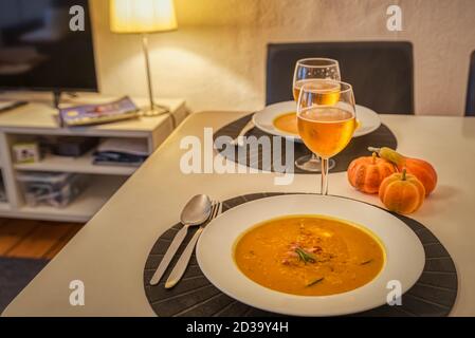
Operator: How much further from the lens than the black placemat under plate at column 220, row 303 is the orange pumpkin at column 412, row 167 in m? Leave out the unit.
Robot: 0.25
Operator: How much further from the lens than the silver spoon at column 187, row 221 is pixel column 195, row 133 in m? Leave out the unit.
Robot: 0.42
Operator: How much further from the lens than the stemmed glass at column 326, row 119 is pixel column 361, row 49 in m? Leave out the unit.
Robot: 0.71
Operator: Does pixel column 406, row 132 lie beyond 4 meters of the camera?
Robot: nope
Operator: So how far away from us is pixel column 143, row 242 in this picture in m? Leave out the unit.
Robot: 1.18
